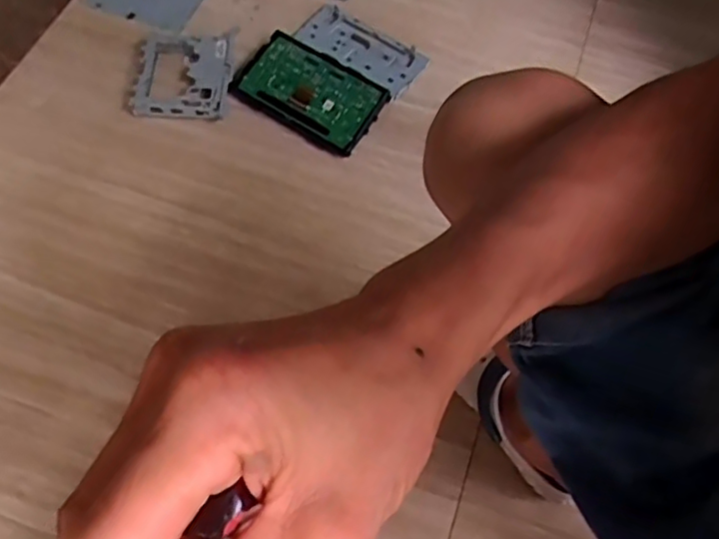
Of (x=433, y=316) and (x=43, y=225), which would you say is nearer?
(x=433, y=316)

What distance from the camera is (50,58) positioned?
0.921 metres

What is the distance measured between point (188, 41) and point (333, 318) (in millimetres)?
819

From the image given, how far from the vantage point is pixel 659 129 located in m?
0.290

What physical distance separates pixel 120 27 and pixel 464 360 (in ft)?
2.960

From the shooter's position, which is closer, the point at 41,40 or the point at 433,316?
the point at 433,316

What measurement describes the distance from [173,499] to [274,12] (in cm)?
90.7

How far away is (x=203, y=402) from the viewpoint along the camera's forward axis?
0.155 m

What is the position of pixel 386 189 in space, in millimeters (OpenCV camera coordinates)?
(37, -107, 860)

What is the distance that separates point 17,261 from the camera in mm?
796

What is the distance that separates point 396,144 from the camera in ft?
2.893

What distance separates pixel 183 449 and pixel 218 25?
0.880 meters

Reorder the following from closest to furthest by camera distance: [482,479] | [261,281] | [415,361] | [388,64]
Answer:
1. [415,361]
2. [482,479]
3. [261,281]
4. [388,64]

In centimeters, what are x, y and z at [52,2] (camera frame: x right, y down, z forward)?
(-46.0, -40.0, 96.3)

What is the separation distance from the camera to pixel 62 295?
78.8cm

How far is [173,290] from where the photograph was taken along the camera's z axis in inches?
31.23

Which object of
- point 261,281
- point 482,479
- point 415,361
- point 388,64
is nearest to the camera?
point 415,361

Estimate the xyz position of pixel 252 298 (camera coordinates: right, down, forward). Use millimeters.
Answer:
(-131, 36, 786)

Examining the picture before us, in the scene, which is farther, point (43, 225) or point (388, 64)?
point (388, 64)

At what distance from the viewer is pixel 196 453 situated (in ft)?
0.503

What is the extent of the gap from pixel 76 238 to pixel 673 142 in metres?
0.727

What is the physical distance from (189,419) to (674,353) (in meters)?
0.297

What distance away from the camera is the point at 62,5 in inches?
37.86
